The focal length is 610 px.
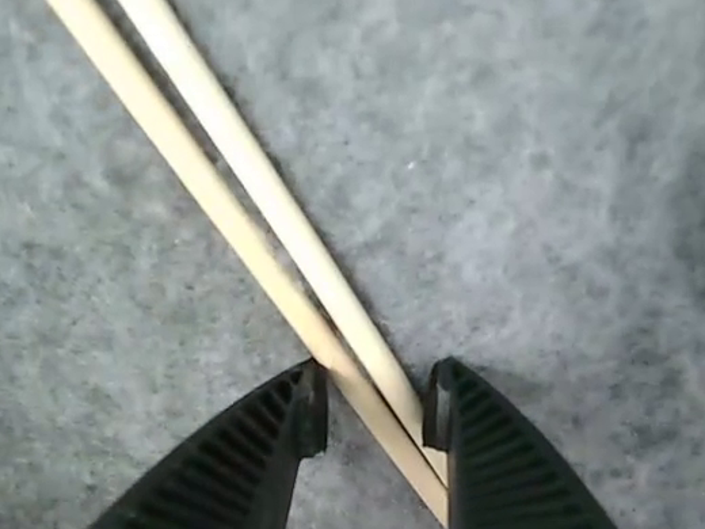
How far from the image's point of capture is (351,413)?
0.126 metres

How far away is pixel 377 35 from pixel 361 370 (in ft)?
0.203

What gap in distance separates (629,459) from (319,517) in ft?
0.225

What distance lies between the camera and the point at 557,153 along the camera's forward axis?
9.8 centimetres

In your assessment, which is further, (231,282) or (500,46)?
(231,282)

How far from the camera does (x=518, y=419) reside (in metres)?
0.102

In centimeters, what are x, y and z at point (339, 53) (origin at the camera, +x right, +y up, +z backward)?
(-0.2, 3.2, -9.5)

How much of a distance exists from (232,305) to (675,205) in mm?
80

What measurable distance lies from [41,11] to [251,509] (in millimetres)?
82

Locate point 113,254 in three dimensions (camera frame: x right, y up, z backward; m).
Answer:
(-0.044, 0.002, -0.115)

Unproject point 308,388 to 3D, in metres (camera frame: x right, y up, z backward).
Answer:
(-0.008, -0.022, -0.110)

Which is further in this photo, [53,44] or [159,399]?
[159,399]

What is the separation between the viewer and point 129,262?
11.6cm

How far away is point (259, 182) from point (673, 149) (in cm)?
6.7

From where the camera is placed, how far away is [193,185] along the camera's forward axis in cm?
10.5

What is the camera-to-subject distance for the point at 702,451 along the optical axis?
0.392ft

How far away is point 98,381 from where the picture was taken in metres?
0.129

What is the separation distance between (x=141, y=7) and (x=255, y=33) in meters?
0.017

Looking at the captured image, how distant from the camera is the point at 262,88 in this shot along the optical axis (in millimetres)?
98

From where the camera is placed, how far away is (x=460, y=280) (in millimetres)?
109

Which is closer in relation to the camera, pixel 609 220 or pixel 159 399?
pixel 609 220
